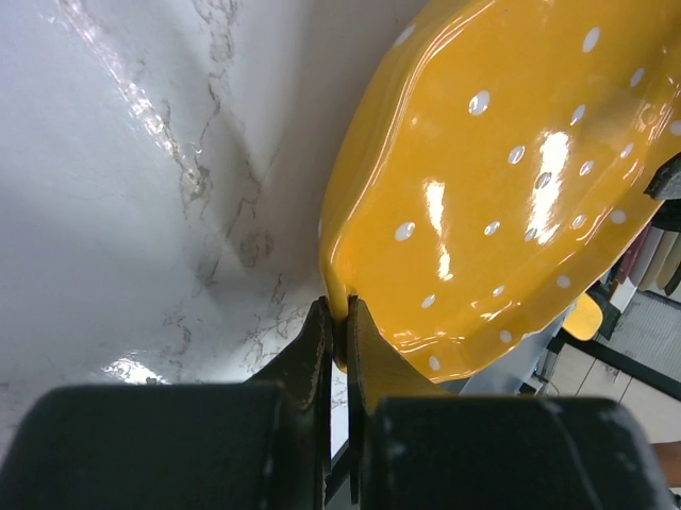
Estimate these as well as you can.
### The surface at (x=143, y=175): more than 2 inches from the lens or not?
yes

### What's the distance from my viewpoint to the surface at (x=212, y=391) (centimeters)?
about 3.4 centimeters

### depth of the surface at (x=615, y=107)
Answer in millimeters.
about 188 millimeters

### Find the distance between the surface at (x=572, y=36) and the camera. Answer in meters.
about 0.148 meters

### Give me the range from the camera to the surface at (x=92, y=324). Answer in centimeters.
about 9.7 centimeters

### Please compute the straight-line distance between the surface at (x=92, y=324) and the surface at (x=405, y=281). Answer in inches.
about 4.4 inches

